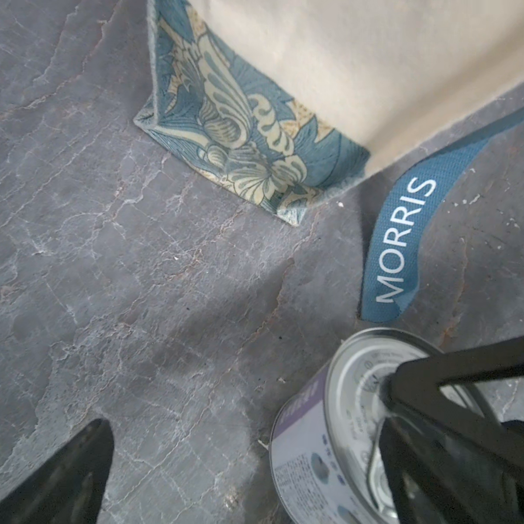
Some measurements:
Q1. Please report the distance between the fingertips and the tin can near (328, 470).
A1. Approximately 46 mm.

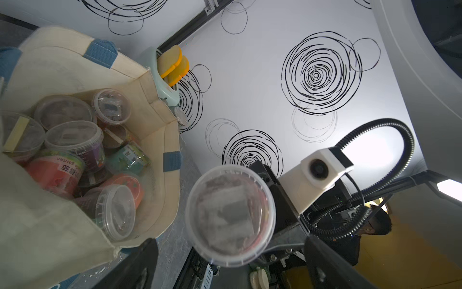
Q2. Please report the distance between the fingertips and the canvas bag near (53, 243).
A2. Approximately 161 mm.

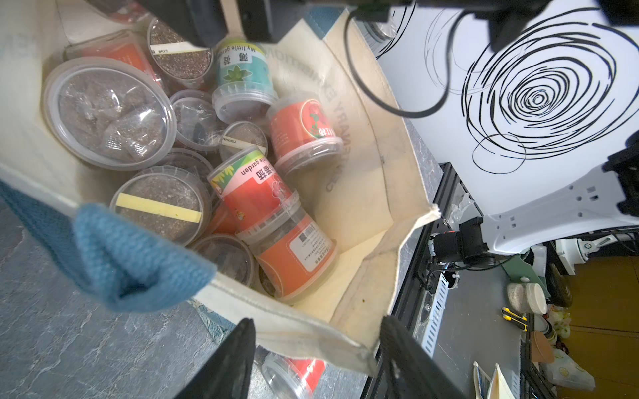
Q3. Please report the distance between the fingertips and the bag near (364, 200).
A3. Approximately 150 mm.

